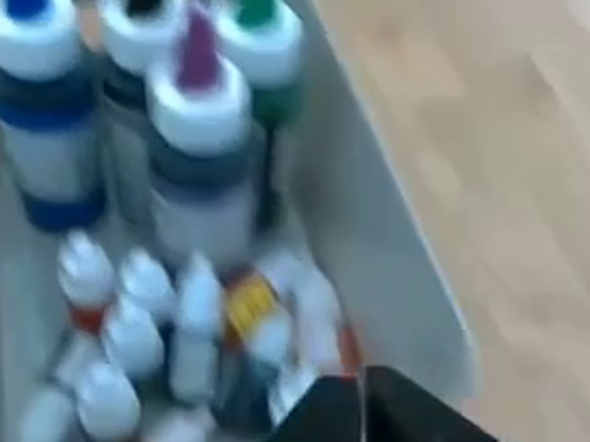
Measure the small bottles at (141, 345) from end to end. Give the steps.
Real size ≈ 2.0 cm
Edge pixels: (112, 322), (161, 361)
Apparent size = sqrt((161 - 112)^2 + (361 - 322)^2) = 63 px
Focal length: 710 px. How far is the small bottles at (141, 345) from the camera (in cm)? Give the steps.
Distance from the camera = focal length * real size / apparent size = 710 * 2.0 / 63 = 22.5 cm
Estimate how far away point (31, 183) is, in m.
0.256
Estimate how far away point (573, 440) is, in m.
0.256
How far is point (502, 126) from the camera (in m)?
0.351
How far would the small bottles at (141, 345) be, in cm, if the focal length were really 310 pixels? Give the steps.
Distance from the camera = focal length * real size / apparent size = 310 * 2.0 / 63 = 9.8 cm
